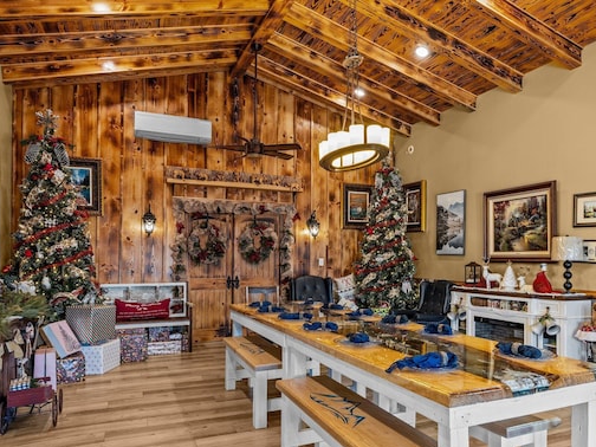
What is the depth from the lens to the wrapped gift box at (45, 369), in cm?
412.9
